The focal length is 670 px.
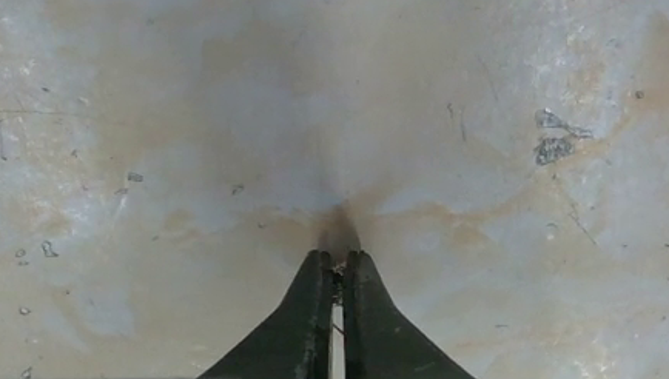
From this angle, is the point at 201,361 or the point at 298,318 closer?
the point at 298,318

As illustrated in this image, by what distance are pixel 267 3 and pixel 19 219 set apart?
74 millimetres

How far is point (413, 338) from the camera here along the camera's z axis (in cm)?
9.4

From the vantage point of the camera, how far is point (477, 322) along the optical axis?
0.160m

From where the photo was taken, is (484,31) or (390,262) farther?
(390,262)

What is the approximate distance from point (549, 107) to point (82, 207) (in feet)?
0.337

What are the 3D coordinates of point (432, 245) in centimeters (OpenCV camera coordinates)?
(2.2, 1.3, 15.1)

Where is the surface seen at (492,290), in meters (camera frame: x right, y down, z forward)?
(0.037, 0.024, 0.156)

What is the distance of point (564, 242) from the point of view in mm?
151

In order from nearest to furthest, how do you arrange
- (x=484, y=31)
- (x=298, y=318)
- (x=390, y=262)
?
(x=298, y=318) → (x=484, y=31) → (x=390, y=262)

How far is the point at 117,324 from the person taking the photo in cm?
16.1

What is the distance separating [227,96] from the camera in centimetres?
13.6

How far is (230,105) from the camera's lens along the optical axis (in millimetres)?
137

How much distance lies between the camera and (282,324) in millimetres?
99

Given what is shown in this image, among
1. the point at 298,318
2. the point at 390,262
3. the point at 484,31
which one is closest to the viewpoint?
the point at 298,318

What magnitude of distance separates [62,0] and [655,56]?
11.8 cm

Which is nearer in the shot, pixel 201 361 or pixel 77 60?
pixel 77 60

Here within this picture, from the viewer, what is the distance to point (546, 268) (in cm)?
15.3

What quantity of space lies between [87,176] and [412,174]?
7.0 centimetres

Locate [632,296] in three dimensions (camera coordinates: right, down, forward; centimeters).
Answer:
(7.1, 2.5, 15.7)

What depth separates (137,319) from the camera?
0.160m

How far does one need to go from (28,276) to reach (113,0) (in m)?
0.069
